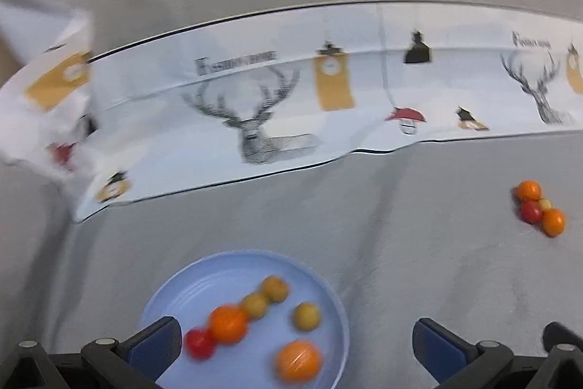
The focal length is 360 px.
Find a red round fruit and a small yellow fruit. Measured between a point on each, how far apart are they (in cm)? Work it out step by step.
Red round fruit: at (201, 346), depth ≈ 30.2 cm
Small yellow fruit: at (307, 316), depth ≈ 32.8 cm
Offset in the image plane ≈ 9.9 cm
Depth offset = 32.8 − 30.2 = 2.6 cm
Straight-line distance = √(offset in the image plane² + depth offset²) = √(9.9² + 2.6²) = 10.2 cm
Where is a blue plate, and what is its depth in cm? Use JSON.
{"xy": [235, 383], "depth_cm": 29.9}
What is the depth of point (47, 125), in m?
0.406
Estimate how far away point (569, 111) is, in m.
0.603
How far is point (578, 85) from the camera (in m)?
0.597
